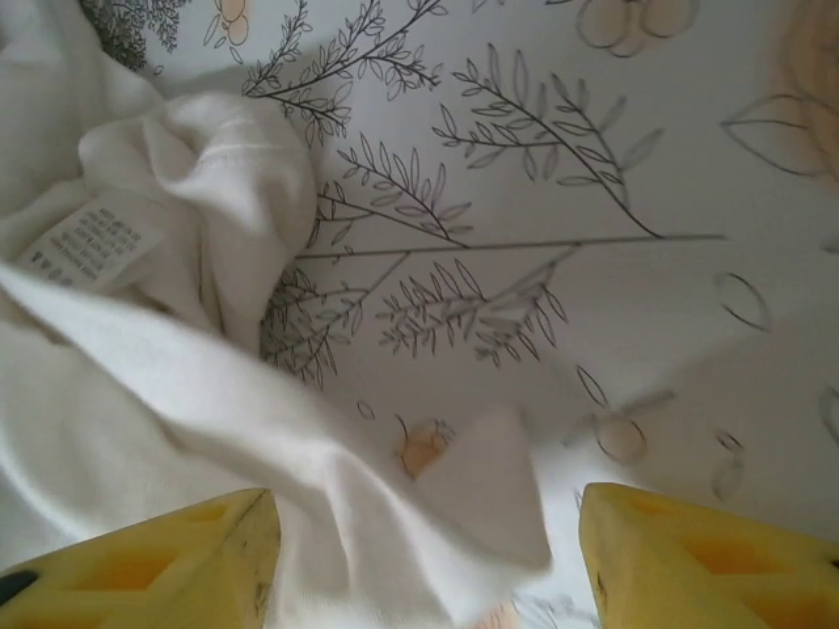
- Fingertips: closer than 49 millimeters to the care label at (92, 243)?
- Nope.
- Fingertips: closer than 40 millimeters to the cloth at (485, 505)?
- Yep.
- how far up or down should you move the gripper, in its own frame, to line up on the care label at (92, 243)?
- 34 millimeters up.
